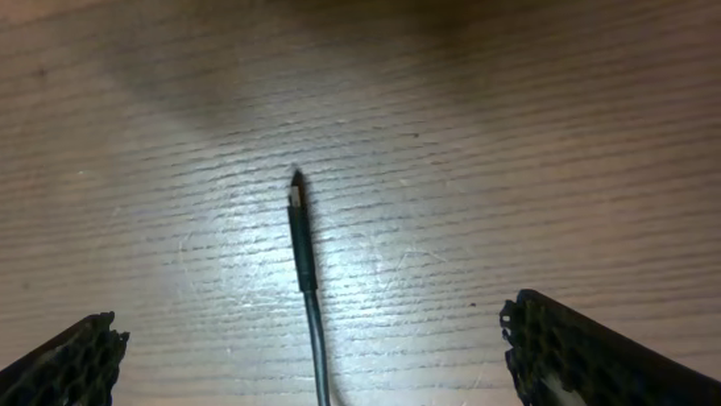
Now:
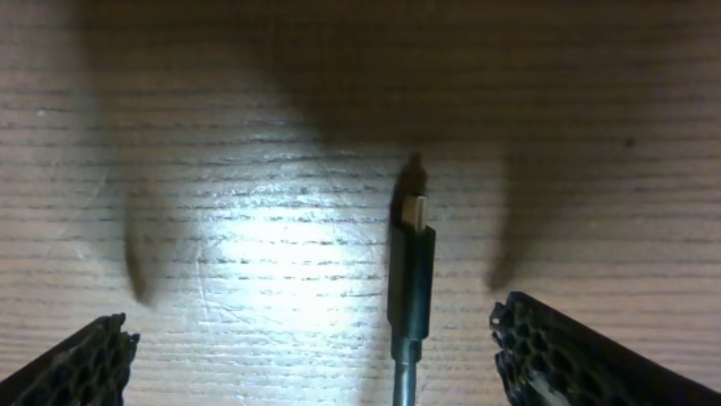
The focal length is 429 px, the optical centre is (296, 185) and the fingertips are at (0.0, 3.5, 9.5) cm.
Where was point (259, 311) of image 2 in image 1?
[247, 288]
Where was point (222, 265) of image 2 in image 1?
[210, 249]
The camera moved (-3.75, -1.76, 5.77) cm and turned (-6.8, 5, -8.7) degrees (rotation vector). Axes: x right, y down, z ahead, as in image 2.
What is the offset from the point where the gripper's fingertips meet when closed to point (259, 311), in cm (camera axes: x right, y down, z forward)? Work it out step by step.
Match in image 1: (247, 288)
Lens distortion: small
Without the rotation = (247, 288) rotated by (6.8, -5, 8.7) degrees = (199, 225)
Shift in y = 225 - 311 = -86 px
Pixels from centre = 225 - 185 = 40 px
Depth = (focal length × move down - pixels from centre × move ahead) / shift = (429 × (-1.76) - 40 × 5.77) / (-86) = (-755.04 - 230.8) / (-86) = -985.84 / (-86) = 11.5 cm
Right of the camera = (x - centre x) × depth / focal length = (259 - 296) × 11.5 / 429 = -1.0 cm
Down from the camera = (y - centre y) × depth / focal length = (311 - 185) × 11.5 / 429 = 3.4 cm
From the fingertips = (right, down, depth) - fingertips = (-1.0, 3.4, 11.5) - (0.0, 3.5, 9.5) = (-1.0, -0.1, 2.0) cm
Between the fingers? no
